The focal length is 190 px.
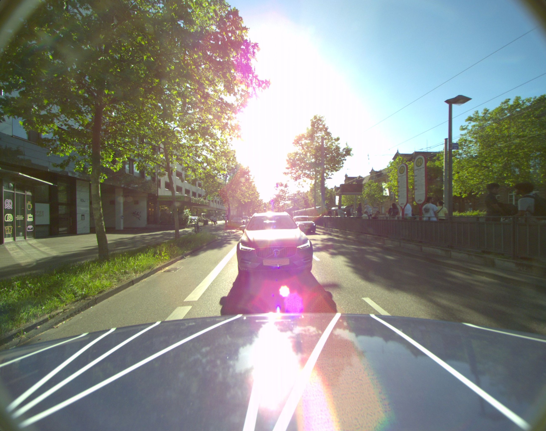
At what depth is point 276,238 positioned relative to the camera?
526 cm

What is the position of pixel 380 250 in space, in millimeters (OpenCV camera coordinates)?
(4404, 1371, 7894)

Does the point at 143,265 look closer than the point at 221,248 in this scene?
Yes

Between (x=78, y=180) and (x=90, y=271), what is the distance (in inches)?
595

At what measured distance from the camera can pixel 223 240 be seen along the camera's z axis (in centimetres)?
1358

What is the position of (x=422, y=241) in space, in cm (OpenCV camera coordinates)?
(507, 81, 654)

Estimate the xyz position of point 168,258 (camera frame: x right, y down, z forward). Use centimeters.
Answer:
(-395, 153, 716)

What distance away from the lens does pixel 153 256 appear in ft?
22.3

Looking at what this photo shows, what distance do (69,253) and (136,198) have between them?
1736 cm

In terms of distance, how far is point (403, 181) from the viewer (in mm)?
7629

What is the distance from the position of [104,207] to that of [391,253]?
2960 centimetres

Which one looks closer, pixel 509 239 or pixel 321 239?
pixel 509 239

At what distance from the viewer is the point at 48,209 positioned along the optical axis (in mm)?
12954

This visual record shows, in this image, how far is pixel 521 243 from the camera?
13.3ft

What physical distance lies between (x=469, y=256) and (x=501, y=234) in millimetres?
1114

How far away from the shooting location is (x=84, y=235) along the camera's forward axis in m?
14.9

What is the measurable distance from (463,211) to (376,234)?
6139cm

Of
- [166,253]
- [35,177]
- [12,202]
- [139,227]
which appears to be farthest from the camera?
[139,227]

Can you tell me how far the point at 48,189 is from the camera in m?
13.1

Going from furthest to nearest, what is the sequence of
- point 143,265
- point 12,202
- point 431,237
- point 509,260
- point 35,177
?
1. point 35,177
2. point 12,202
3. point 431,237
4. point 143,265
5. point 509,260

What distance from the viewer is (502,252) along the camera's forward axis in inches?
173

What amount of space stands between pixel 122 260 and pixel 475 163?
36958 mm

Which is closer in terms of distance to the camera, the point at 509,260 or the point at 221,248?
the point at 509,260
